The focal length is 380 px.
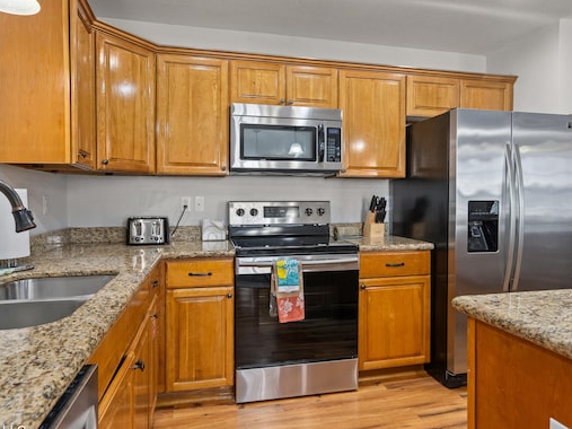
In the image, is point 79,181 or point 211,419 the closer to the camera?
point 211,419

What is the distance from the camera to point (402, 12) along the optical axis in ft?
8.28

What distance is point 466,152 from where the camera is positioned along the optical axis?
7.58 ft

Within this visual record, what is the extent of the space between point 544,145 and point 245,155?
1899mm

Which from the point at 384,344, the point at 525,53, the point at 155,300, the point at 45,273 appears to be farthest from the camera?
the point at 525,53

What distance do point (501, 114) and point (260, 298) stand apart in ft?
6.06

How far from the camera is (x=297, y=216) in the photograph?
109 inches

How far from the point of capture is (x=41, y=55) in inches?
66.0

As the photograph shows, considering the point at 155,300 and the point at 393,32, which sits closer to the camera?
the point at 155,300

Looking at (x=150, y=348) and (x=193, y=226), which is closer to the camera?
(x=150, y=348)

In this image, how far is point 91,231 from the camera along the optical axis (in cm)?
260

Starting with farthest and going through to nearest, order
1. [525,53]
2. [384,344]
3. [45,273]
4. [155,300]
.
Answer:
1. [525,53]
2. [384,344]
3. [155,300]
4. [45,273]

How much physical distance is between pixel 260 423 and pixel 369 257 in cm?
113

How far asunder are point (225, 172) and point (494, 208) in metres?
1.73

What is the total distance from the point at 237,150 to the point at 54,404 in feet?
6.52

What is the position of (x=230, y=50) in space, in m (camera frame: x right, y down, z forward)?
(-0.41, -1.21, 2.82)

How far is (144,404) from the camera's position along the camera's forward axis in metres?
1.55

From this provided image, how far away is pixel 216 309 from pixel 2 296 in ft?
3.44

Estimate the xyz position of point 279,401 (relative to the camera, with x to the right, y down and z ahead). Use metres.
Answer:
(-0.04, 1.09, 2.24)

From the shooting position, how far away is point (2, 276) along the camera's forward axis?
1.45 metres

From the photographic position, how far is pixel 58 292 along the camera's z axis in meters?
1.53

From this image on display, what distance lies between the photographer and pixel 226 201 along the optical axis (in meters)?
2.82

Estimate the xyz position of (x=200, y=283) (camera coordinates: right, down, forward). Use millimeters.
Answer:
(-487, 394, 2173)
